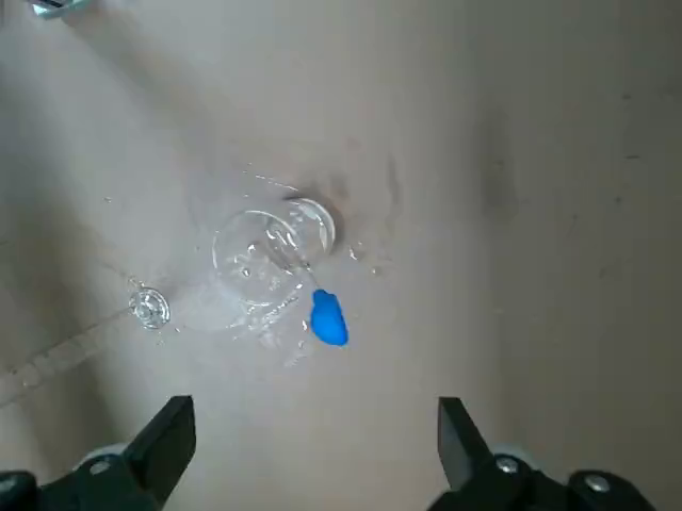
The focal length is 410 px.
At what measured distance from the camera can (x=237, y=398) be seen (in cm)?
57.4

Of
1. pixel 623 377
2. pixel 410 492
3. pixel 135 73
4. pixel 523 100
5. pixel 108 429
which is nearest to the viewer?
pixel 523 100

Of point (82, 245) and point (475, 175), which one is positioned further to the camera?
point (82, 245)

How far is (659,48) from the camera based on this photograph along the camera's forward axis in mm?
368

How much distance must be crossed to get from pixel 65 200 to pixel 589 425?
721mm

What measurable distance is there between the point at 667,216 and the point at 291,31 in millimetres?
424

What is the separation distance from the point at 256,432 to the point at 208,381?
0.10m

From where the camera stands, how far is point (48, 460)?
2.290 feet

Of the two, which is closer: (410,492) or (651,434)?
(651,434)

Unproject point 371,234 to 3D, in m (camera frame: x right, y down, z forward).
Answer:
(0.033, -0.026, 0.472)

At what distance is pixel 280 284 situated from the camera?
51.4 cm

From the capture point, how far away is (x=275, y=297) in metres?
0.52

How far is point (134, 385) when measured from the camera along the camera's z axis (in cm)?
61.3

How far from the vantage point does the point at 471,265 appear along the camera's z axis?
17.90 inches

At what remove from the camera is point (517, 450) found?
1.633 ft

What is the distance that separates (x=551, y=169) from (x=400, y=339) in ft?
0.81

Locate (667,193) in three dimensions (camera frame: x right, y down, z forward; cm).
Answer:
(31.3, -6.2, 39.4)

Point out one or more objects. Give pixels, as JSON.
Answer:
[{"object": "short clear beaker", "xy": [261, 250]}]
